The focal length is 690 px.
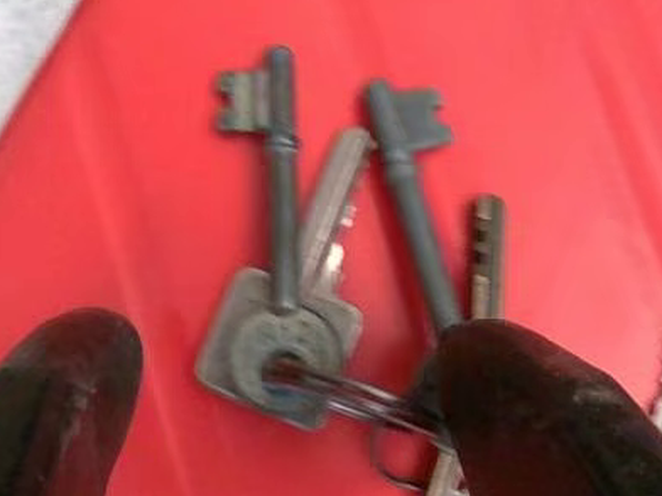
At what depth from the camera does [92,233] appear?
127 millimetres

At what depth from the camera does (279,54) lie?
0.13 meters

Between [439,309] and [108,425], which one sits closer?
[108,425]

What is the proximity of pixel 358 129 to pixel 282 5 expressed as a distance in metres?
0.03

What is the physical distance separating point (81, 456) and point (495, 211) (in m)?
0.10

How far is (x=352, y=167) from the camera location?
0.439 feet

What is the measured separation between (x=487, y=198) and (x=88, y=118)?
8.0 centimetres

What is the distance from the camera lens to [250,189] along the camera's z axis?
5.28 inches

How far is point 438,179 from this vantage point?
0.454 ft

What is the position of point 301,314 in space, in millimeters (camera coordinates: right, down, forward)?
(-6, 12, 122)

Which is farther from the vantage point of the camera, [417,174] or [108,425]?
[417,174]

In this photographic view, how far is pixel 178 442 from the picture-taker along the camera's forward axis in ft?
0.39

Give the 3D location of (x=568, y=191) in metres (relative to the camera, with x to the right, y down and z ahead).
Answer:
(0.047, -0.011, 0.143)

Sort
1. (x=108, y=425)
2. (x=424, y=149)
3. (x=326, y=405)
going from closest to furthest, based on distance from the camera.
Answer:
(x=108, y=425), (x=326, y=405), (x=424, y=149)

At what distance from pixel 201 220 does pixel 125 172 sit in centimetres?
1.8

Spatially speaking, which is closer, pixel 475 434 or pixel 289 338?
pixel 475 434

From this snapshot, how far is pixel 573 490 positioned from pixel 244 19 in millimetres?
107

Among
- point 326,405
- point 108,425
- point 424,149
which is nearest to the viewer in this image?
point 108,425

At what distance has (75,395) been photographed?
0.227ft

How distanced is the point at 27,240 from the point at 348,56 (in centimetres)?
7.2

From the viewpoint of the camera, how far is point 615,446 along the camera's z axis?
6.7 cm

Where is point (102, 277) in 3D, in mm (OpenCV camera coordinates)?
(-44, 6, 126)

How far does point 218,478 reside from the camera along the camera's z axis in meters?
0.12
